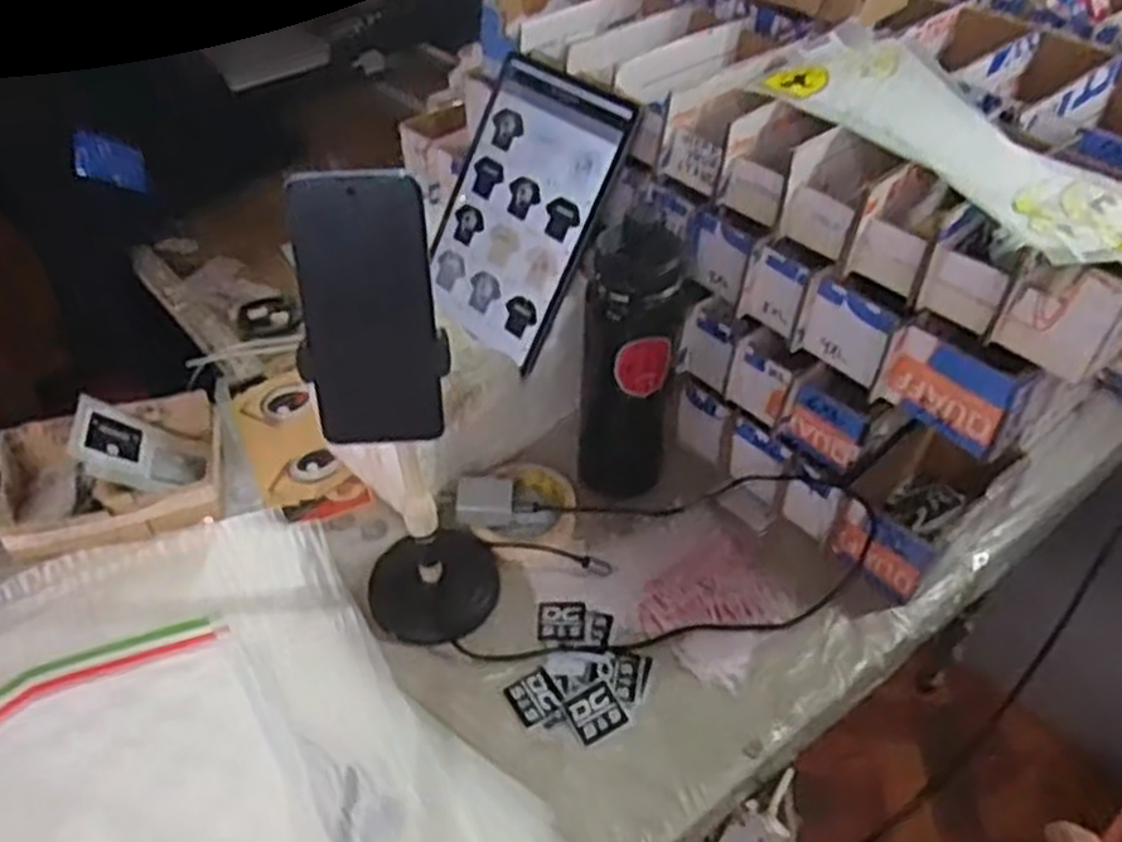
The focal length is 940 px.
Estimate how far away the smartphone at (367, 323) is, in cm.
55.5
